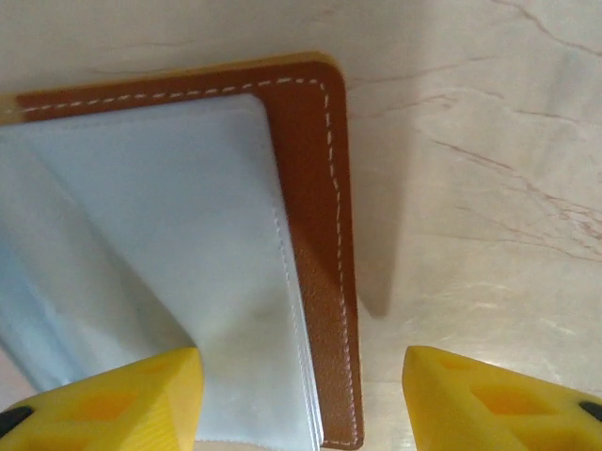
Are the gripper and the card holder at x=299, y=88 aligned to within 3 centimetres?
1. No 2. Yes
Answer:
1. No
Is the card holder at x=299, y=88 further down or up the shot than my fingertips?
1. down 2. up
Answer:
2. up
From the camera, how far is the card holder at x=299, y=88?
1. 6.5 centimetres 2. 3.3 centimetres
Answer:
1. 6.5 centimetres
